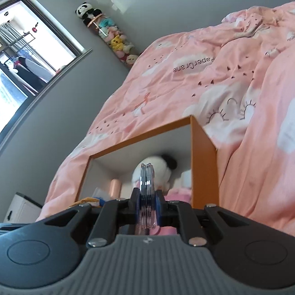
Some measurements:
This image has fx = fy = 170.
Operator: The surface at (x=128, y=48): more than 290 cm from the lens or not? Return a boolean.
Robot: false
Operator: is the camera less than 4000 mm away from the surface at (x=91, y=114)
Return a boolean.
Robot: true
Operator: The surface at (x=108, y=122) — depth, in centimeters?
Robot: approximately 75.7 cm
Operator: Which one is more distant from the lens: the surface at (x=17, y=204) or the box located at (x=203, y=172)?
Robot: the surface at (x=17, y=204)
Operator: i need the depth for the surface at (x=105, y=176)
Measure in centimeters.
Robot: approximately 46.8 cm
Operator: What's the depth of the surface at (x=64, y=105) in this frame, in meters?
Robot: approximately 1.552 m
